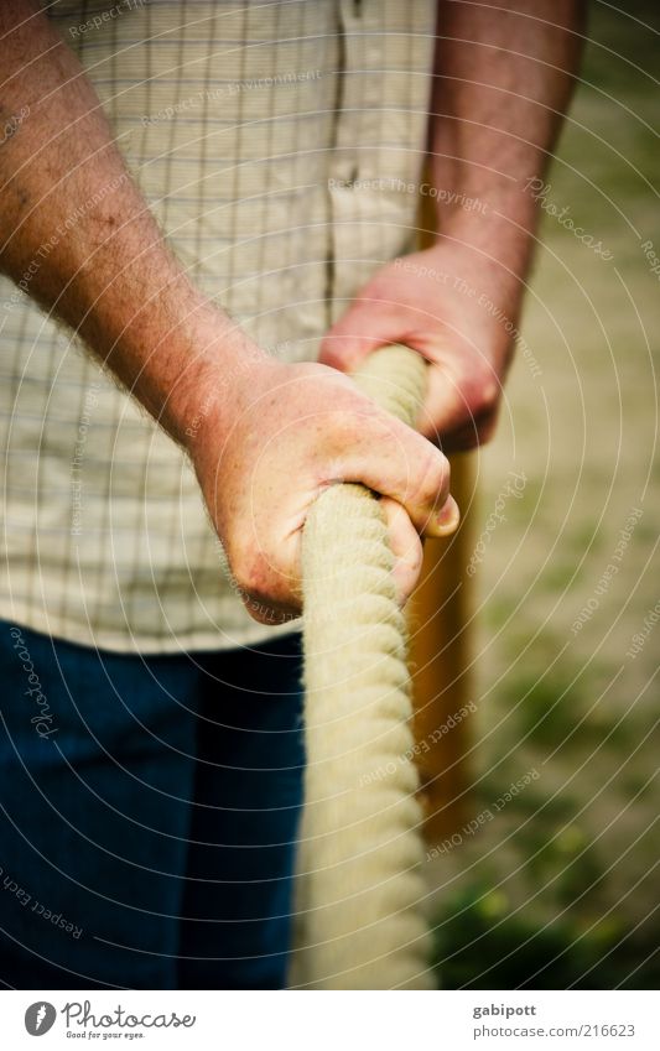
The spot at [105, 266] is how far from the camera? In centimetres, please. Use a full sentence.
The spot at [105, 266] appears at a camera distance of 65.1 cm.
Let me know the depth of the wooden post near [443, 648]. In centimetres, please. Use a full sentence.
Measured from the camera, the wooden post near [443, 648] is 114.9 cm away.
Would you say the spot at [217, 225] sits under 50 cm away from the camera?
Nope.
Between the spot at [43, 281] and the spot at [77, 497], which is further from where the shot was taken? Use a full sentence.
Of the pair the spot at [77, 497] and the spot at [43, 281], the one farther out is the spot at [77, 497].
